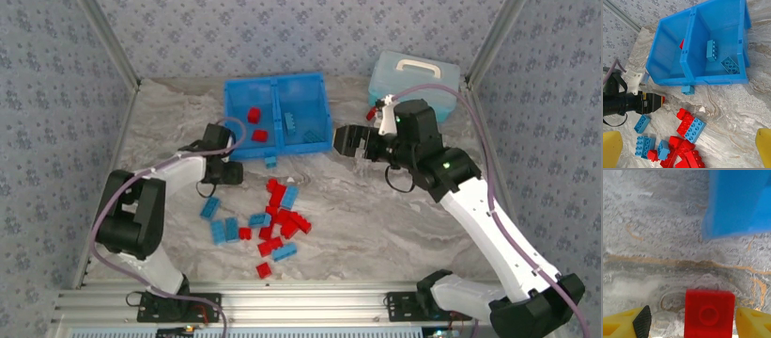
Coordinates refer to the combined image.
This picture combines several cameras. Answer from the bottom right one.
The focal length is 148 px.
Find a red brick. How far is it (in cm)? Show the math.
Location: (709, 314)
Edge pixels: (685, 313), (733, 316)
Apparent size = √((733 − 685)² + (316 − 313)²) = 48 px
Real size ≈ 3.1 cm
Distance from the camera = focal length × real size / apparent size = 148 × 3.1 / 48 = 9.6 cm
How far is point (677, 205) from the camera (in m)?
0.104
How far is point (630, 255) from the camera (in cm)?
10.6
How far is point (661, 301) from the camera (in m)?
0.109
